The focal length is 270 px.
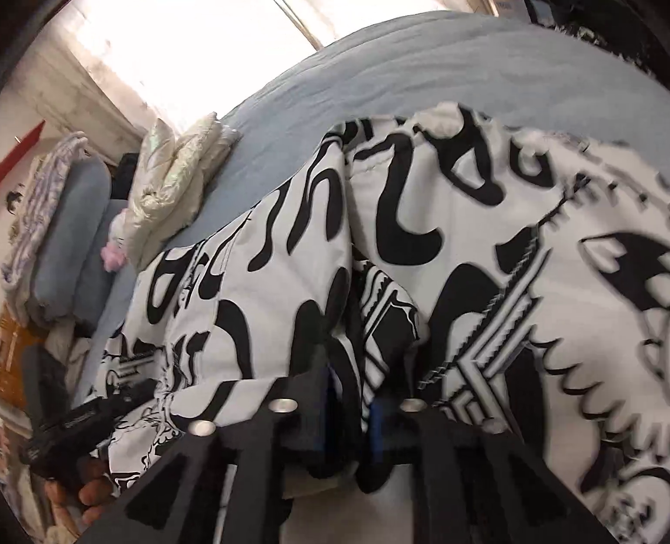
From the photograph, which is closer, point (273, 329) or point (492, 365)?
point (492, 365)

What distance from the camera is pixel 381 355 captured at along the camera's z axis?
0.11 m

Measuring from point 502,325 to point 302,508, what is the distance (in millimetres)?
126

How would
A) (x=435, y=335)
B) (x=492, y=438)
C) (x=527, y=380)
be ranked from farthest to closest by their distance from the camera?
(x=435, y=335)
(x=527, y=380)
(x=492, y=438)

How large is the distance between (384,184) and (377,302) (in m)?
0.08

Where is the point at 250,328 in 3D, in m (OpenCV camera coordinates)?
(-0.056, 0.036, 0.166)

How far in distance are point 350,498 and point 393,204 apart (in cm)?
15.7

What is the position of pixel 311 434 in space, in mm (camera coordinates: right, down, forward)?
(-8, 51, 72)

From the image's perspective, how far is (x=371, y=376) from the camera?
10.7 centimetres

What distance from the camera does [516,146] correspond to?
137 mm

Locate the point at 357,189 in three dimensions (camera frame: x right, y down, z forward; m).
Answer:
(0.015, -0.057, 0.177)

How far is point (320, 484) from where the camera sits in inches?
3.10

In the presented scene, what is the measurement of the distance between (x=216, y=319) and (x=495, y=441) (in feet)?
0.64

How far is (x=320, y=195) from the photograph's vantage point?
0.588ft

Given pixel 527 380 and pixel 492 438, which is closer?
pixel 492 438

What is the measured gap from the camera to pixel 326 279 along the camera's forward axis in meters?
0.14

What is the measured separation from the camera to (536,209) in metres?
0.11

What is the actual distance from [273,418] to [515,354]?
102mm

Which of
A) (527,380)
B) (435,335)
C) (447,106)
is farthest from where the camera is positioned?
(447,106)

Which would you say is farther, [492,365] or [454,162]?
[454,162]

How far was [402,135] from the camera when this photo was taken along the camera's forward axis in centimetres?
18.3

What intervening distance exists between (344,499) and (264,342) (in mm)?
100

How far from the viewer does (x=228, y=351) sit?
0.547 ft
